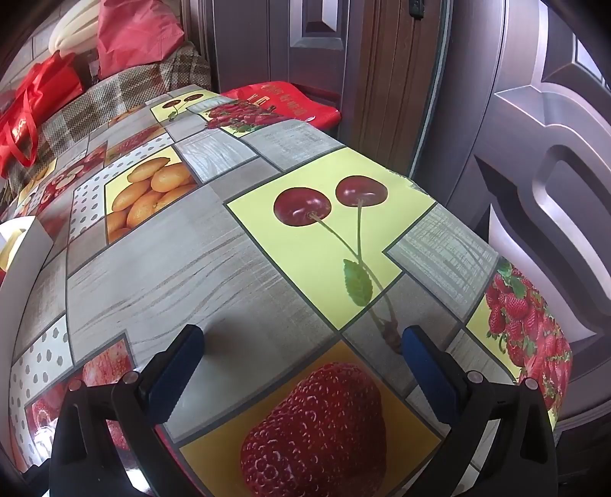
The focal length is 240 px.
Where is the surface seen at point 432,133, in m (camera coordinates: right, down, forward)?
(0.229, -0.222, 0.328)

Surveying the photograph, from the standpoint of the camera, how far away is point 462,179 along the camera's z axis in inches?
13.03

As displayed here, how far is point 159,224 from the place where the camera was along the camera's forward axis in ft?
0.512

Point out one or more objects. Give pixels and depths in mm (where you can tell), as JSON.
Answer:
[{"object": "dark brown panelled door", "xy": [535, 152]}, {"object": "fruit-print tablecloth", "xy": [160, 267], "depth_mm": 134}]

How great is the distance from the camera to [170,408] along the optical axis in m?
0.065

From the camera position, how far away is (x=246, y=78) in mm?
562

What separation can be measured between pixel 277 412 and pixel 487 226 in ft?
1.496

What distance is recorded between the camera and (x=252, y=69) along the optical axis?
54.8cm

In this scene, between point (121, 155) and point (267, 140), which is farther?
point (121, 155)

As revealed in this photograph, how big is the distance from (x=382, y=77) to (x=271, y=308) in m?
0.315

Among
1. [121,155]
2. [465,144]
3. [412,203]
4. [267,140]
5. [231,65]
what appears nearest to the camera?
[412,203]

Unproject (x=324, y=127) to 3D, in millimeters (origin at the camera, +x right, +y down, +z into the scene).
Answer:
(51, -306, 484)

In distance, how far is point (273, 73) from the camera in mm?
576

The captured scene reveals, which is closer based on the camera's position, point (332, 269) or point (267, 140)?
point (332, 269)

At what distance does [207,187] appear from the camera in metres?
0.177

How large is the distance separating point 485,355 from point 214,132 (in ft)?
1.066

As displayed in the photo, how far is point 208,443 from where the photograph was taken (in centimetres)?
7.7

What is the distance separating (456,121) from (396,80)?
0.477 ft
